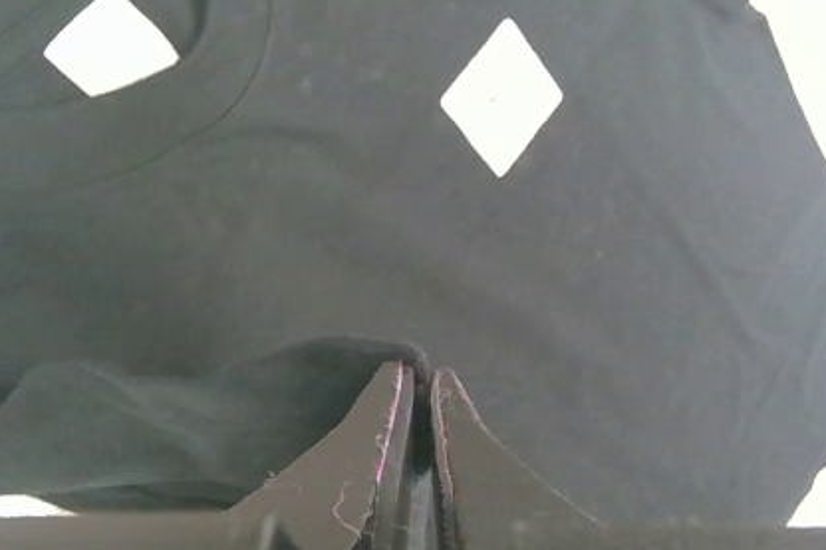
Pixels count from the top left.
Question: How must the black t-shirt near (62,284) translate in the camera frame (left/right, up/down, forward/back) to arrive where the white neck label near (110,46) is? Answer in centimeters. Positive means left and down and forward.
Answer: (-2.0, -7.6, -1.2)

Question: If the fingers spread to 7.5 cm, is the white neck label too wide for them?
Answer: no

